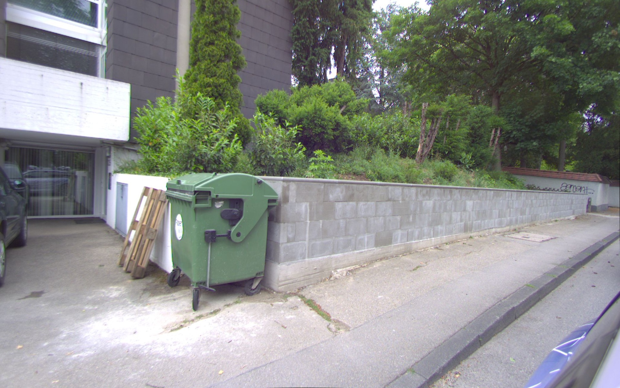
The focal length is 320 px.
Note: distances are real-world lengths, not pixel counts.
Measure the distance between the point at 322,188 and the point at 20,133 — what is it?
23.5ft

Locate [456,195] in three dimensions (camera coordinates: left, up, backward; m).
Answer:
(-3.41, -0.11, -7.23)

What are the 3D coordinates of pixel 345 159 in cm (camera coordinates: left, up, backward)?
(-103, 78, -847)

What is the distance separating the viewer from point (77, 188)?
31.7 ft

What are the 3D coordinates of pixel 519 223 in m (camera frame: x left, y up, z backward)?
(-6.81, -1.01, -10.20)

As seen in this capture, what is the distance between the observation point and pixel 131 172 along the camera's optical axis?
697cm

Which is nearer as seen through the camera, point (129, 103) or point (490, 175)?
point (129, 103)

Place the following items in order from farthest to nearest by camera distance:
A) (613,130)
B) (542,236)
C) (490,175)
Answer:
(613,130)
(490,175)
(542,236)

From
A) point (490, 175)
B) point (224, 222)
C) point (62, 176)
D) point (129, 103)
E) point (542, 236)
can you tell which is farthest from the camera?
point (490, 175)

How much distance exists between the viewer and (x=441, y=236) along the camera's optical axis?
269 inches

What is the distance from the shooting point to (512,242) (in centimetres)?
749

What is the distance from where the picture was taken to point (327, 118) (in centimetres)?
683

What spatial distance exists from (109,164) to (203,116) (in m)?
4.61

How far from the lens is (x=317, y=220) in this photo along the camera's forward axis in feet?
14.6

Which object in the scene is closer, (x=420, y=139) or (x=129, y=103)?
(x=129, y=103)

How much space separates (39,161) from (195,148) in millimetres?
7045

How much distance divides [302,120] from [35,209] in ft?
25.9

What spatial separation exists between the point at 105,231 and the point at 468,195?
853 cm

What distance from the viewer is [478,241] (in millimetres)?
7264

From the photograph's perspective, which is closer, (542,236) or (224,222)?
(224,222)

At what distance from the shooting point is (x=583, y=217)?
598 inches

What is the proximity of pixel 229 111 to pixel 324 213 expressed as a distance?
2527 mm

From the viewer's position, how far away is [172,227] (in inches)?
166
